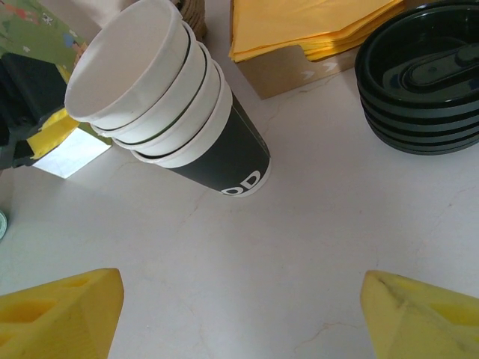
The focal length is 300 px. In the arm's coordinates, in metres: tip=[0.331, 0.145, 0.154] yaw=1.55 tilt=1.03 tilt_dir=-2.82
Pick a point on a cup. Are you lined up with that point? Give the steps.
Cup: pixel (130, 63)
Where the gripper would land if lowered vertically: (340, 309)
Error right in the image ≈ -0.058 m
Error up in the image ≈ 0.112 m
Image right, in the arm's axes = (cos(yaw), sin(yaw)) = (cos(1.55), sin(1.55)) = (0.021, 1.000)
Image up, in the arm's axes = (-sin(yaw), cos(yaw)) = (-1.000, 0.021)
Move = error right · image right + error up · image up = -0.058 · (0.021, 1.000) + 0.112 · (-1.000, 0.021) = (-0.113, -0.056) m
New position = tip + move = (0.331, 0.145) + (-0.113, -0.056) = (0.218, 0.089) m
Distance to move = √((-0.113)² + (-0.056)²) = 0.126 m
Lined up (within 0.02 m)? 0.126 ≥ 0.02, so no
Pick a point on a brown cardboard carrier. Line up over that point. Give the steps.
Brown cardboard carrier: pixel (281, 70)
Where the gripper would land if lowered vertically: (340, 309)
Error right in the image ≈ -0.017 m
Error up in the image ≈ 0.205 m
Image right, in the arm's axes = (cos(yaw), sin(yaw)) = (cos(1.55), sin(1.55)) = (0.021, 1.000)
Image up, in the arm's axes = (-sin(yaw), cos(yaw)) = (-1.000, 0.021)
Move = error right · image right + error up · image up = -0.017 · (0.021, 1.000) + 0.205 · (-1.000, 0.021) = (-0.205, -0.013) m
New position = tip + move = (0.331, 0.145) + (-0.205, -0.013) = (0.126, 0.132) m
Distance to move = √((-0.205)² + (-0.013)²) = 0.205 m
Lined up already (within 0.02 m)? 0.205 ≥ 0.02, so no
